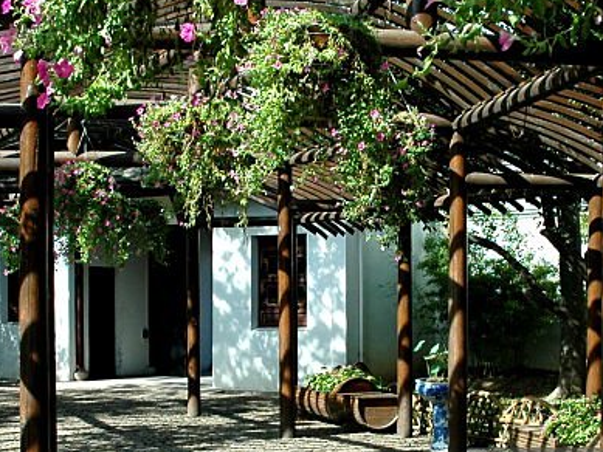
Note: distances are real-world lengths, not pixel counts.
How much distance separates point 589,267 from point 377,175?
330 cm

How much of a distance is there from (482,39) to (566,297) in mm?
9306

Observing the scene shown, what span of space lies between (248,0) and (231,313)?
50.7 ft

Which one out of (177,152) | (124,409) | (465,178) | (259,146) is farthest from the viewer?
(124,409)

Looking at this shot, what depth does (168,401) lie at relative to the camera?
17.8 meters

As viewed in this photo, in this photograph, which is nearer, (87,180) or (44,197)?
(44,197)

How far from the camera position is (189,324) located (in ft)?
52.9

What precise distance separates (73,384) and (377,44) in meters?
16.2

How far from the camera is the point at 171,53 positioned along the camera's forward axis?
5.10 meters

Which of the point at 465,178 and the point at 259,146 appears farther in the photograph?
the point at 465,178

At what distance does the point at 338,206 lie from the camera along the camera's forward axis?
1611cm

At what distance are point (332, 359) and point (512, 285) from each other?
3.29m

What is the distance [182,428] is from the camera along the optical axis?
1416 centimetres

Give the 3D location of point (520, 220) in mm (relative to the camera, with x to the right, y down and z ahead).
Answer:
(3793, -80, 19900)

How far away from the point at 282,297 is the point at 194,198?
5309 millimetres

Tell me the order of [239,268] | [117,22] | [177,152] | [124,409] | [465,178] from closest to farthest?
[117,22] < [177,152] < [465,178] < [124,409] < [239,268]

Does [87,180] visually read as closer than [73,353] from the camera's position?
Yes

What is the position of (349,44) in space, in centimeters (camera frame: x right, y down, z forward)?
(24, -89, 577)

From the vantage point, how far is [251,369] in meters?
19.9

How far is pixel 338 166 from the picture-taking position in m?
7.76

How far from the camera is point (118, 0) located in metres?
4.29

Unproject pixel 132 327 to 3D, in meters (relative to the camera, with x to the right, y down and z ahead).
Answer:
(-3.44, 2.08, 23.27)

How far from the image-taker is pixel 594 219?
998 cm
